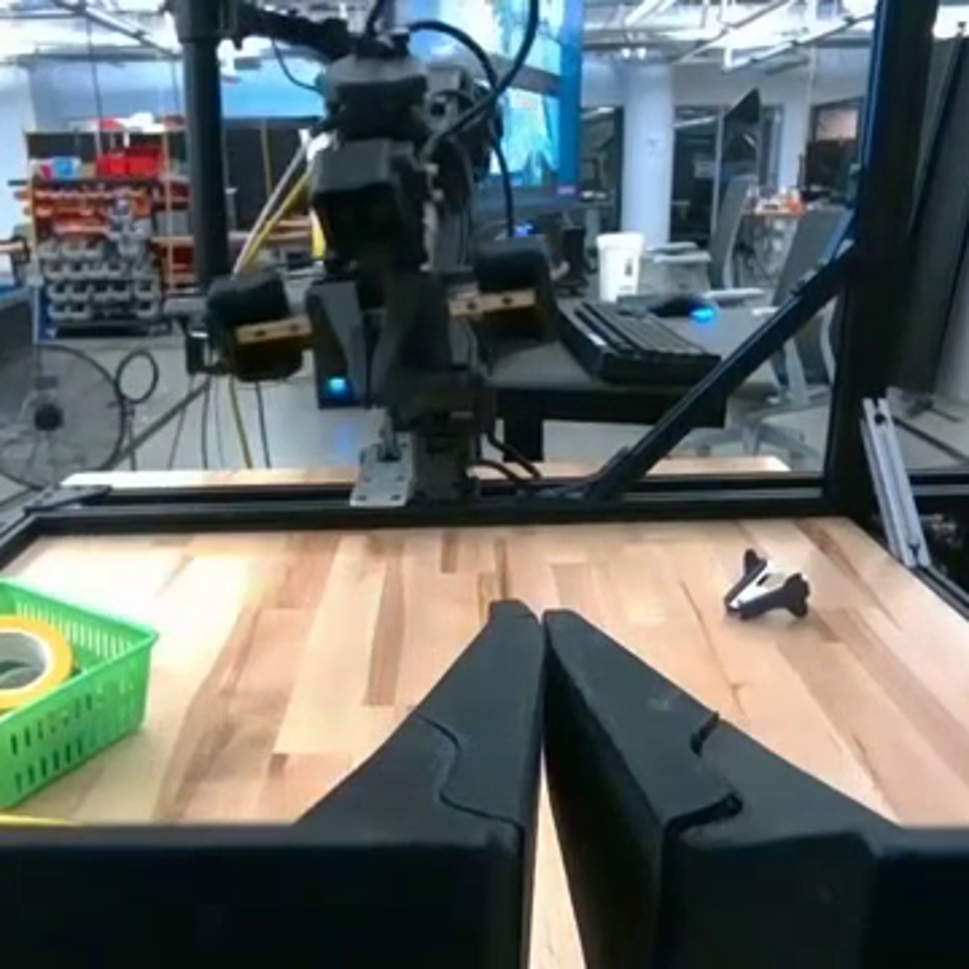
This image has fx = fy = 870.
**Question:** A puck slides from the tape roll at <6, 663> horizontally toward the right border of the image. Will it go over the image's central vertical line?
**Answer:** Yes

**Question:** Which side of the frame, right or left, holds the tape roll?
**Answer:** Left

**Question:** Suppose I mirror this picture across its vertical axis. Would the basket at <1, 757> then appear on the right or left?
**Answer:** Right

